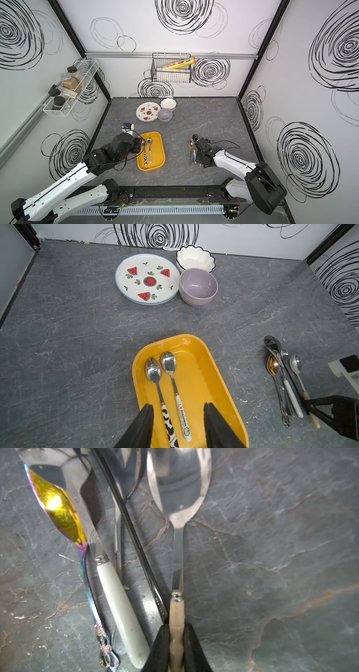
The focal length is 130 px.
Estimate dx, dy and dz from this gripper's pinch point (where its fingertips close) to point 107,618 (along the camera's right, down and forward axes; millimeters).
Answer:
(-61, -2, 15)

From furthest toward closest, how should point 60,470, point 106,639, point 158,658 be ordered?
point 106,639 → point 60,470 → point 158,658

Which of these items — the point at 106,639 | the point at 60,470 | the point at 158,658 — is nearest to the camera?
the point at 158,658

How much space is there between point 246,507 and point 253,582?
4.5 centimetres

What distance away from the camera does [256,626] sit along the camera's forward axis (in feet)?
0.287

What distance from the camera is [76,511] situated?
81 millimetres

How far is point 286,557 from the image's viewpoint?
77 millimetres

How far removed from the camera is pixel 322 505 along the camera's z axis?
69 mm

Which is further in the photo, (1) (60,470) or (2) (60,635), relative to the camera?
(2) (60,635)

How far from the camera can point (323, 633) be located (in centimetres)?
8.1

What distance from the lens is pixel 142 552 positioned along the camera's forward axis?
91 millimetres

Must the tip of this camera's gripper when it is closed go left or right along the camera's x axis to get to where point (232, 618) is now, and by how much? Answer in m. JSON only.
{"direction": "right", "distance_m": 0.040}

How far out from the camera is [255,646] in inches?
3.56

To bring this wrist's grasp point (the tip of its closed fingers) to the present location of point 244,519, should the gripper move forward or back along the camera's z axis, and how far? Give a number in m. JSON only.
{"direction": "back", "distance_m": 0.018}

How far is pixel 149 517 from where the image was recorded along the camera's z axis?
0.287 feet

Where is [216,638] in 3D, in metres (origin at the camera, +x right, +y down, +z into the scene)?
(0.031, 0.056, 0.095)

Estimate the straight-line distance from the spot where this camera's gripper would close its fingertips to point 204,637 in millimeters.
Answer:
22

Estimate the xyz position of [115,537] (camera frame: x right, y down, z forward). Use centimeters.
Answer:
(-4.6, -1.5, 9.5)

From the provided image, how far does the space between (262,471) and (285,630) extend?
0.314 feet

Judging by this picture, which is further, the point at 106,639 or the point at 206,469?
the point at 106,639

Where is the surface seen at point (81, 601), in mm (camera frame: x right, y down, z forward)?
(-84, 35, 112)

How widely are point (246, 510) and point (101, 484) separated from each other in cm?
10.0

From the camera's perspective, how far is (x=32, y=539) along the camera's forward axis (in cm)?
11.0

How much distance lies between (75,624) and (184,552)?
0.400 ft

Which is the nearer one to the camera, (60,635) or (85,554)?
(85,554)

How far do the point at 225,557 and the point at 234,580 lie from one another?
0.016m

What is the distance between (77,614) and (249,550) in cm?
15.2
